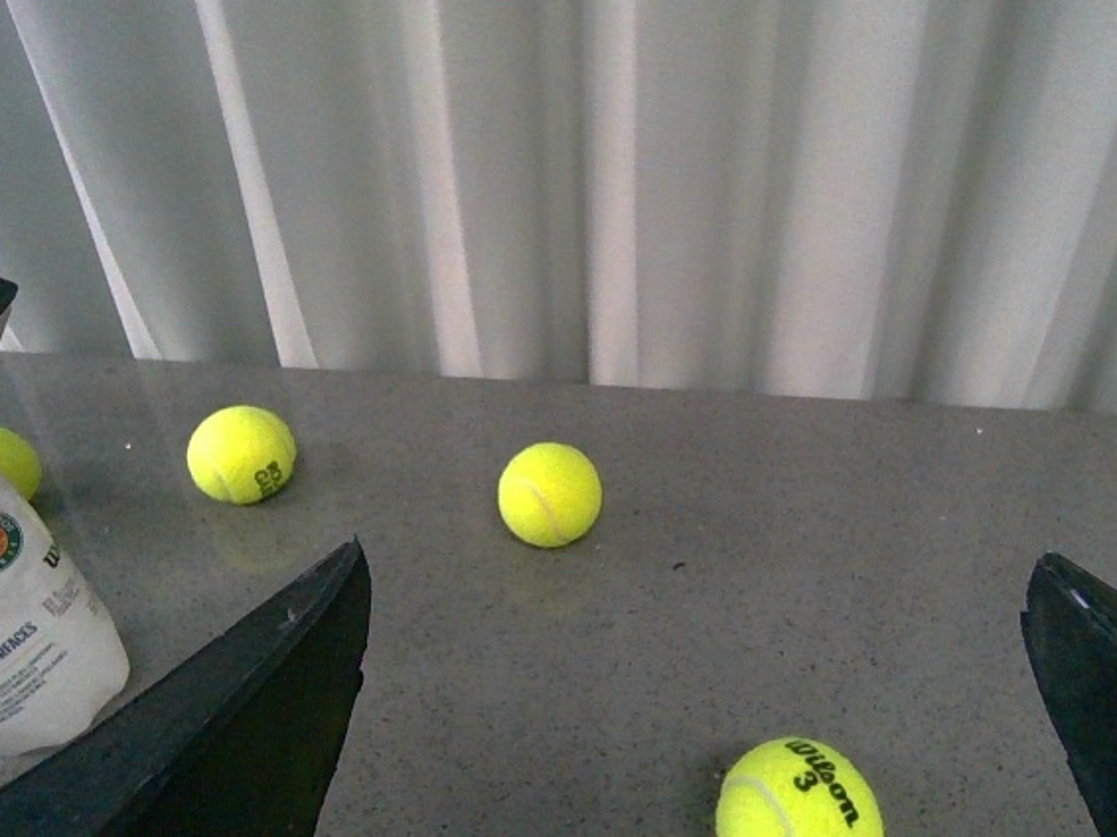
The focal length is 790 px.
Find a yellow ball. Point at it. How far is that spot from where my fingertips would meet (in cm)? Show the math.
Where the fingertips would meet: at (682, 571), depth: about 10.0 cm
Yellow ball: at (792, 798), depth: about 30.4 cm
Forward = object depth - fingertip depth = 30.4 - 10.0 = 20.4 cm
Right of the fingertips: about 5.9 cm
Down from the fingertips: about 13.5 cm
Total distance = sqrt(forward^2 + right^2 + down^2) = sqrt(20.4^2 + 5.9^2 + 13.5^2) = 25.2 cm
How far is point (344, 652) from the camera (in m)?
0.09
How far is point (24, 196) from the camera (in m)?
0.68
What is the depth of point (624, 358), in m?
0.70
